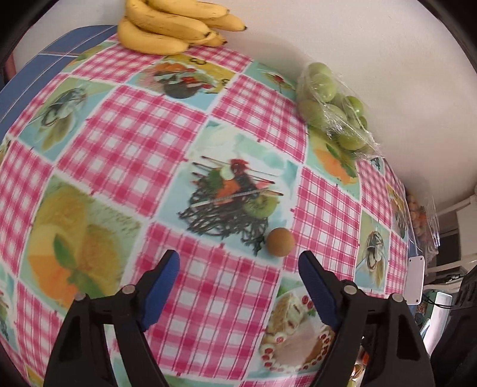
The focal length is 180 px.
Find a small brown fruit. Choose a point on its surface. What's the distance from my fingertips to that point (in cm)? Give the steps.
Where the fingertips would meet: pixel (237, 252), depth: about 13.1 cm
Small brown fruit: pixel (280, 241), depth: about 15.1 cm
Forward = object depth - fingertip depth = 15.1 - 13.1 = 2.0 cm
Right of the fingertips: about 3.7 cm
Down from the fingertips: about -0.3 cm
Distance = sqrt(forward^2 + right^2 + down^2) = sqrt(2.0^2 + 3.7^2 + (-0.3)^2) = 4.2 cm
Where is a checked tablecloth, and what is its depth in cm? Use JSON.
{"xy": [238, 301], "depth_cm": 14.3}
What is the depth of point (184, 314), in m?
0.125
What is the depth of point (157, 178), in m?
0.148
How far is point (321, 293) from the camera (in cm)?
7.6
